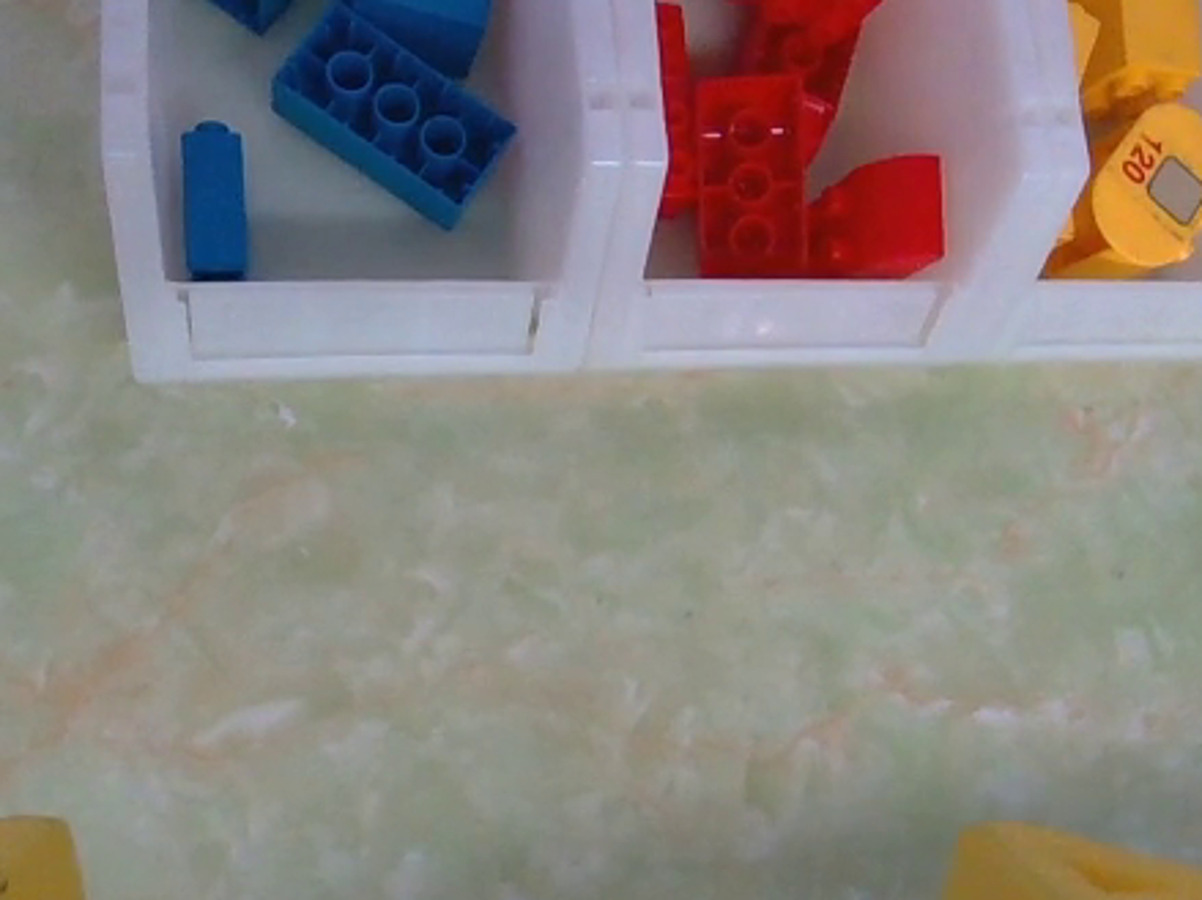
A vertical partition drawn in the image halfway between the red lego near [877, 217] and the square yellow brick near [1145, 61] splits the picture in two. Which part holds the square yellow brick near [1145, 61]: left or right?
right

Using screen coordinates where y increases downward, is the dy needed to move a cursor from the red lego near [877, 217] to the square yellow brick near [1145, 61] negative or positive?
negative

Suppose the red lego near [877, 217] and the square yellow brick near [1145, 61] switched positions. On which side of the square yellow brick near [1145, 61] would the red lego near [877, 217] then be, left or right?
right

